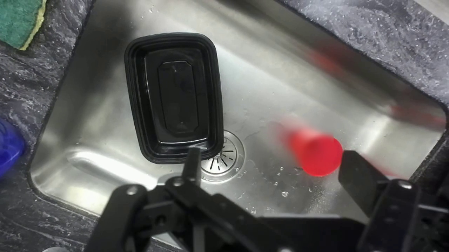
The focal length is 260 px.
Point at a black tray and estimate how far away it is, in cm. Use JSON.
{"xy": [170, 58], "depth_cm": 45.4}
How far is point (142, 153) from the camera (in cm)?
45.3
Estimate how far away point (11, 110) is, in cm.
32.5
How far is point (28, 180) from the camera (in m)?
0.362
